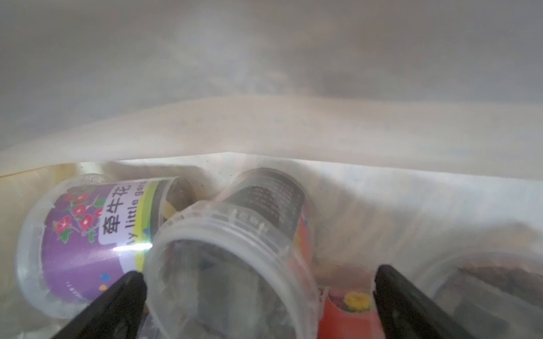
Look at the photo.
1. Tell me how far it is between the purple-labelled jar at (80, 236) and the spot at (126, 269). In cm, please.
Around 3.4 cm
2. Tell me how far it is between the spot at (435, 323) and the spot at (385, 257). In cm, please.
Around 11.2 cm
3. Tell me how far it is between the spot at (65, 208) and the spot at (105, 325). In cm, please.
Around 10.7 cm
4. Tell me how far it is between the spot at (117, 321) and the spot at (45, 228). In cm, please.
Around 10.4 cm
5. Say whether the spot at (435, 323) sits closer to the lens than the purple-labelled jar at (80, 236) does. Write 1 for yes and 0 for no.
1
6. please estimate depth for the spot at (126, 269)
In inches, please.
Around 5.3 in
